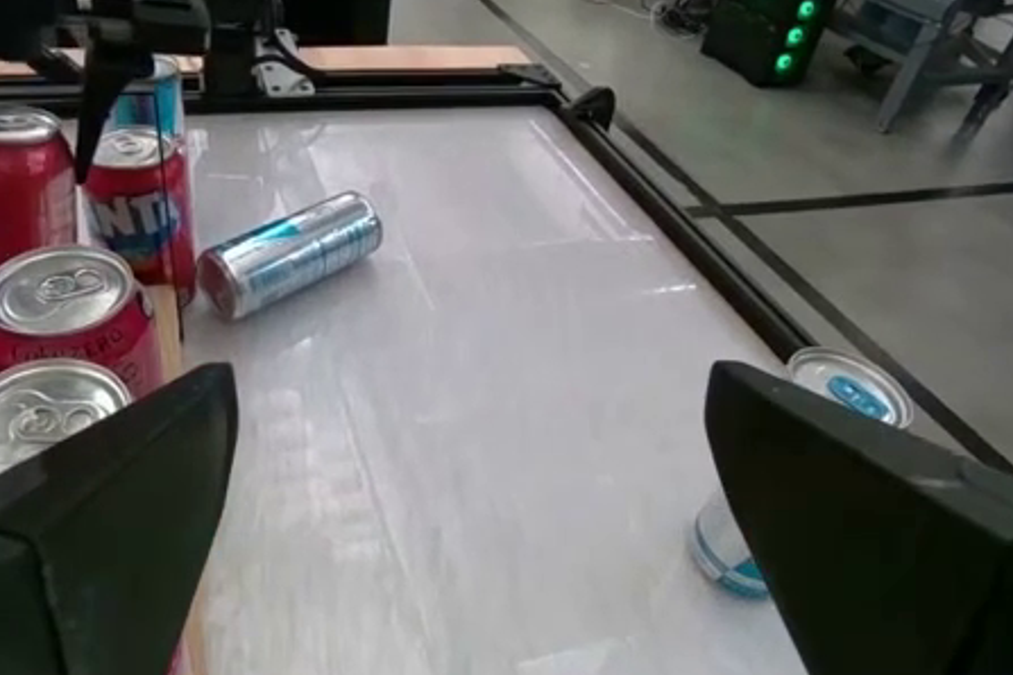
[request] how wide the silver can at (259,268) is? Report lengths in centimetres. Just the number.
[reply] 4.9
[request] In terms of depth, which comes first from the camera: the red can at (62,297) or the silver can at (259,268)?
[reply] red can
[request] Next: overall length of the silver can at (259,268). Report lengths in centimetres. Just the number.
[reply] 13.8
